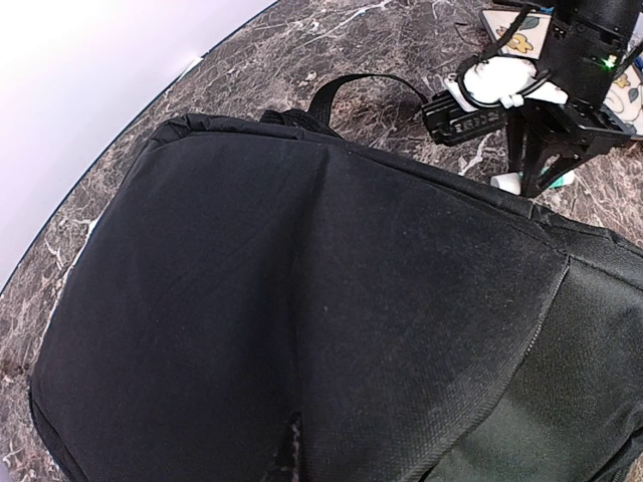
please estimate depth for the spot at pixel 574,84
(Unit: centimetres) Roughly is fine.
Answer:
16cm
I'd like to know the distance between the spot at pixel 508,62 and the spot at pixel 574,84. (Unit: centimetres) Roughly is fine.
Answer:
5cm
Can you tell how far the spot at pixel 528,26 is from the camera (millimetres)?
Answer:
322mm
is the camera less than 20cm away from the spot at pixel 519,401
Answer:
yep
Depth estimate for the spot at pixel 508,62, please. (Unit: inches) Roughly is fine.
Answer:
7in
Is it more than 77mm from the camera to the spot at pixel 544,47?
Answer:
yep
